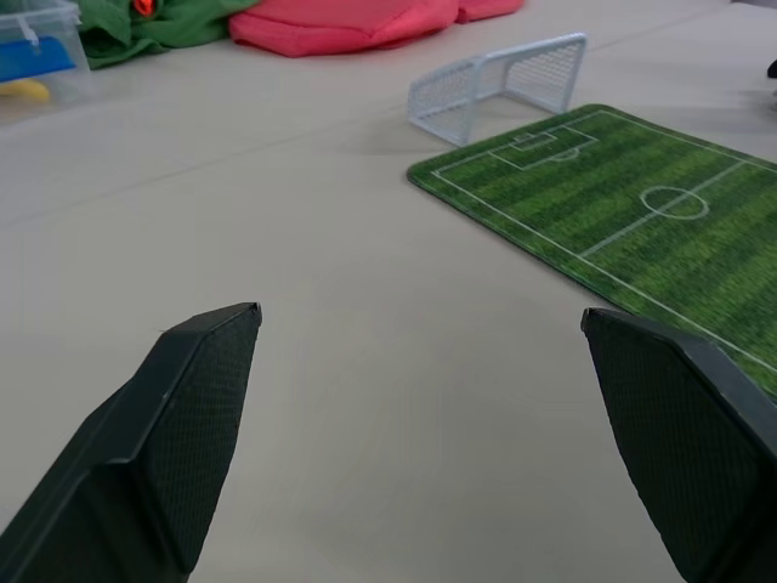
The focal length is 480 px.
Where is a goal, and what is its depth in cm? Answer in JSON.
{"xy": [499, 85], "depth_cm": 39.3}
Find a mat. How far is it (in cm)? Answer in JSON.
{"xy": [631, 220], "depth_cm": 24.2}
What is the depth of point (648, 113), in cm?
36.1
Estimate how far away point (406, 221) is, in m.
0.25
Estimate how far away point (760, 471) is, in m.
0.06
